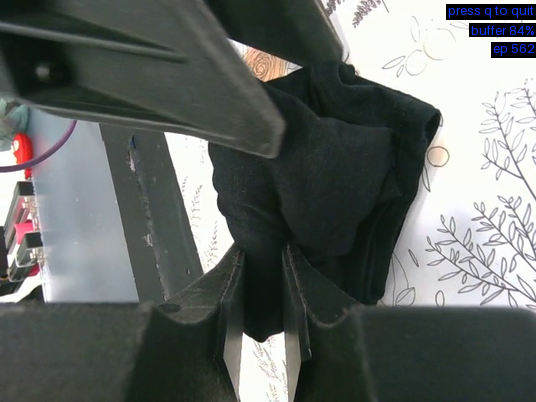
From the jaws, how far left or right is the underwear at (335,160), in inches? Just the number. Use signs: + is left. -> -1.0
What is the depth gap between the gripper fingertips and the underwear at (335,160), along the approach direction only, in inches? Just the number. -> 0.2
